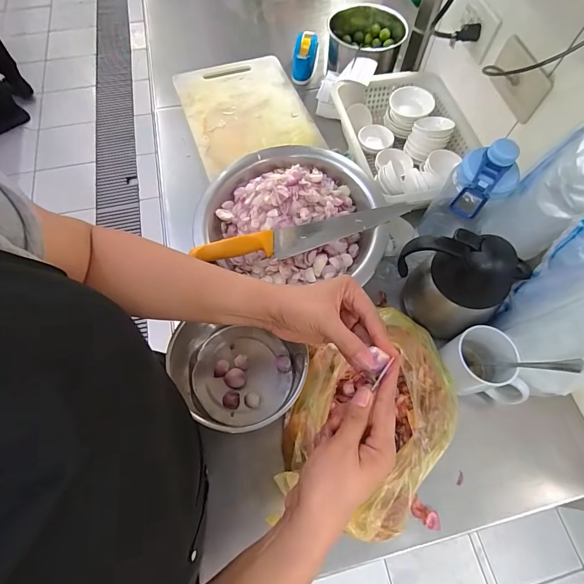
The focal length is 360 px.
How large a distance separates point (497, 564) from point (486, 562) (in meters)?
0.033

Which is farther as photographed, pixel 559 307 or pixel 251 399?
pixel 251 399

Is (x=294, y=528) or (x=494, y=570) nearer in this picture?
(x=294, y=528)

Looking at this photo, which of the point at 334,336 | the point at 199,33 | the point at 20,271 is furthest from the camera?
the point at 199,33

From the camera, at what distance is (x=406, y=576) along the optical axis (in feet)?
3.862

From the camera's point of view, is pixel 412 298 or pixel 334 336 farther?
pixel 412 298

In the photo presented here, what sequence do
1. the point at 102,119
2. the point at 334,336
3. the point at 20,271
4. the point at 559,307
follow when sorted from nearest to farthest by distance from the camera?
the point at 20,271, the point at 334,336, the point at 559,307, the point at 102,119

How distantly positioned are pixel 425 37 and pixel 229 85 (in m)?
0.439

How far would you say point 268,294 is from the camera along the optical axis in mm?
376

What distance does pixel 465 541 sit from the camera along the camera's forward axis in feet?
4.184

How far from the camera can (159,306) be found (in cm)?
39.8

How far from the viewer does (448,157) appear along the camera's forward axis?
2.180 ft

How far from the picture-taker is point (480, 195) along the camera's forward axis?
469mm

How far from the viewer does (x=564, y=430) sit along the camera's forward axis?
0.574m

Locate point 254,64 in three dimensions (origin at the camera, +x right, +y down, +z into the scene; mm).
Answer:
(-93, -564, 867)

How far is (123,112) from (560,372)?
2323 mm

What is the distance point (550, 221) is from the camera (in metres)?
0.477

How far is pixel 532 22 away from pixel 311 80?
0.461m

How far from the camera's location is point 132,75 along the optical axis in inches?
82.71

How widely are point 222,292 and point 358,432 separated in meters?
0.192

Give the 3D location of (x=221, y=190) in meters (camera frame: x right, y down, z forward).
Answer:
(-0.123, -0.180, 0.624)

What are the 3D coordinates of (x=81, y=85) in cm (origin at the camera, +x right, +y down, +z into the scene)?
(-120.3, -118.4, 201.2)

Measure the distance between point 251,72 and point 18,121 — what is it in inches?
67.92
